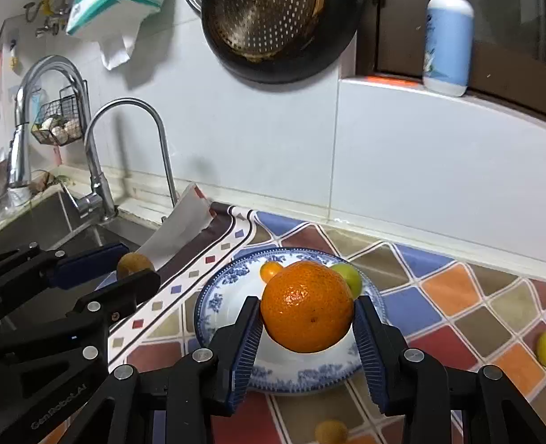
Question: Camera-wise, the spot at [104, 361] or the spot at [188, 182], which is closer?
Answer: The spot at [104, 361].

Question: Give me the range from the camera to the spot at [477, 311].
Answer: Approx. 27.6 cm.

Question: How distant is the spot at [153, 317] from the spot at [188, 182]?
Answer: Approx. 28.5 cm.

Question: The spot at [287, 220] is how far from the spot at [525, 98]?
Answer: Approx. 41.0 cm.

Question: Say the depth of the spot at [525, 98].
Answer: Approx. 23.1 cm.

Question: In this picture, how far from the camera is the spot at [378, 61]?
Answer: Approx. 32.3 cm.

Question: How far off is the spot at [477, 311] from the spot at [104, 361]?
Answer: Approx. 39.4 cm.

